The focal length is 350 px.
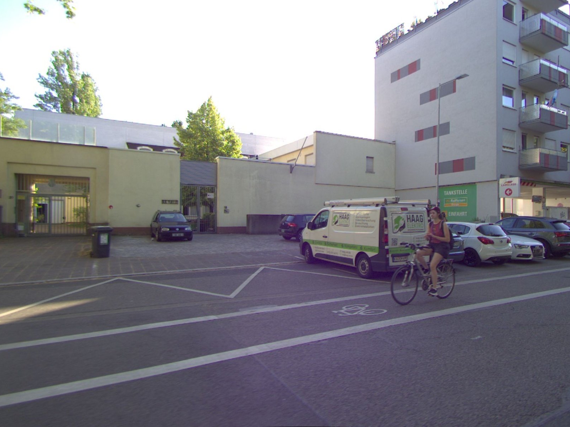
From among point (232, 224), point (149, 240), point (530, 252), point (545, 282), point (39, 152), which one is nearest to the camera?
point (545, 282)

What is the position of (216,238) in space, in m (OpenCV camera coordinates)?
(-3.61, 1.29, 18.90)

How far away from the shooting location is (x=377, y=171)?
29.7 meters

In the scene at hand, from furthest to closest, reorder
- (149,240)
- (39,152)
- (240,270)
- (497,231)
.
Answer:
1. (39,152)
2. (149,240)
3. (497,231)
4. (240,270)

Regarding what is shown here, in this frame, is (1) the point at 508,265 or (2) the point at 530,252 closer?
(1) the point at 508,265

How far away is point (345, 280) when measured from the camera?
28.8 ft

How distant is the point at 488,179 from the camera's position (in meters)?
22.5

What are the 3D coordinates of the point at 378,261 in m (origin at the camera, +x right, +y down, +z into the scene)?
(2.42, 1.19, 8.87)

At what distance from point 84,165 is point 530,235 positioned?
872 inches

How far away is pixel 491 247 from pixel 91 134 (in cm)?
5078

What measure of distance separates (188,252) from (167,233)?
4.60 meters

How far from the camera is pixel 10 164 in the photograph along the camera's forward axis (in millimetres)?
19045

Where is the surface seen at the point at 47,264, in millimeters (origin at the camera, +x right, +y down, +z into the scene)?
(-7258, 1516, 11239)

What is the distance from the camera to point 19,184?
843 inches

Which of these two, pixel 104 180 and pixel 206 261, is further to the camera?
pixel 104 180

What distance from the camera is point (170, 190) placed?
22402 millimetres

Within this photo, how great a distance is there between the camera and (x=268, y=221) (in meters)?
23.1

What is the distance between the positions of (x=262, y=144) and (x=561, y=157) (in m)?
43.3

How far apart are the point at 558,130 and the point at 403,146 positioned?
38.3 feet

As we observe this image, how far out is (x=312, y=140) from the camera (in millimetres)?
26887

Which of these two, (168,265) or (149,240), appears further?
(149,240)

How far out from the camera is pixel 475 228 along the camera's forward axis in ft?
37.8

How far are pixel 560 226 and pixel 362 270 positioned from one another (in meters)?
9.71
